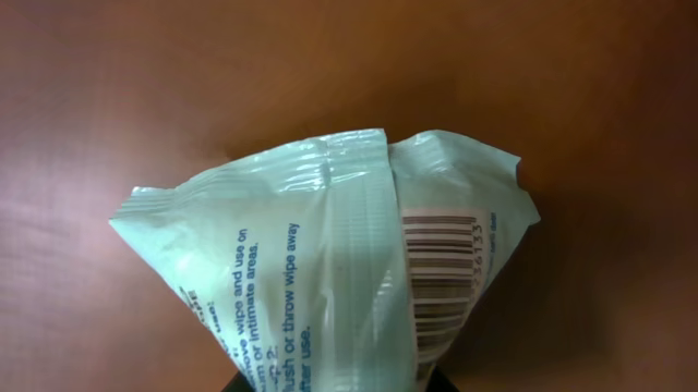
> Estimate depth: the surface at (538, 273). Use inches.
3.9
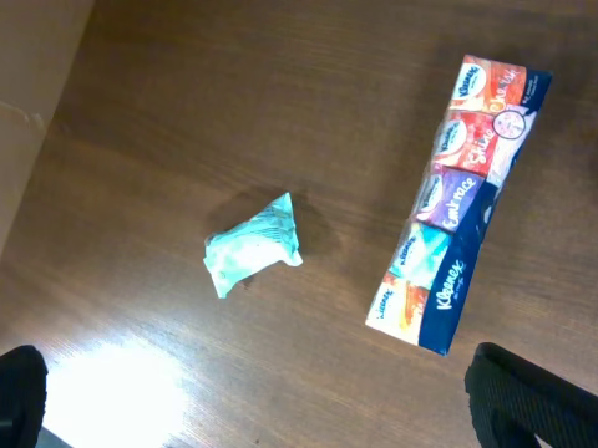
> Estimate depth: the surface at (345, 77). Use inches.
18.4
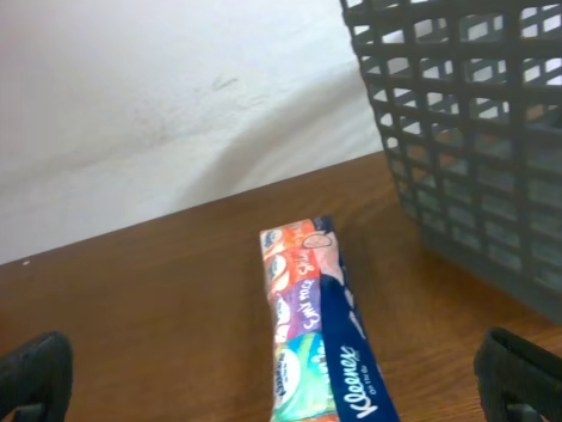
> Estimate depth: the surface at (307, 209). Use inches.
20.7
